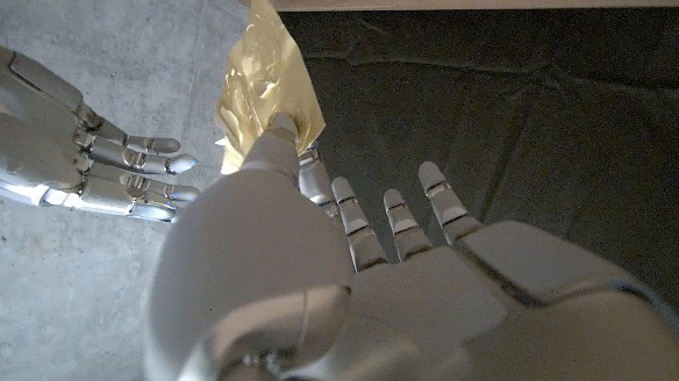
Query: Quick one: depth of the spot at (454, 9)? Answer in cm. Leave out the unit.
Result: 50.9
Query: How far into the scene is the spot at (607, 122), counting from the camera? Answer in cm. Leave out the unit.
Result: 36.8
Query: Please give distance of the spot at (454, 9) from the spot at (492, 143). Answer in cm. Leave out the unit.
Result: 25.3
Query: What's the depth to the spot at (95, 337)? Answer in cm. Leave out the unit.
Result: 85.5
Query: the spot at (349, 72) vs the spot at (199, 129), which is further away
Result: spot at (199, 129)
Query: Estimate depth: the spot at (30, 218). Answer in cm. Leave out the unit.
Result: 66.1
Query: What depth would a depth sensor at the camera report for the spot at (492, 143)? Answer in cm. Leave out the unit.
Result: 45.1
